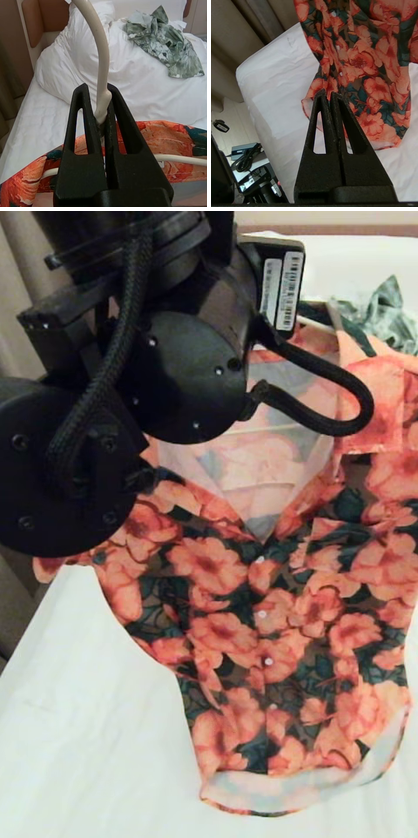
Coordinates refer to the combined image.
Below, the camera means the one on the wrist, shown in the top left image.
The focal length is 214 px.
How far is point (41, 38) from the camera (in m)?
1.624
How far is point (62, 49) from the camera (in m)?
1.161
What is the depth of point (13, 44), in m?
1.872
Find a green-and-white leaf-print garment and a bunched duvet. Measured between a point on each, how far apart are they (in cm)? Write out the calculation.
Green-and-white leaf-print garment: pixel (161, 41), depth ≈ 90.3 cm
Bunched duvet: pixel (129, 77), depth ≈ 92.3 cm
Gap in the image plane ≈ 20.4 cm
Depth gap = 92.3 - 90.3 = 2.0 cm
Total distance = √(gap in the image plane² + depth gap²) = √(20.4² + 2.0²) = 20.5 cm
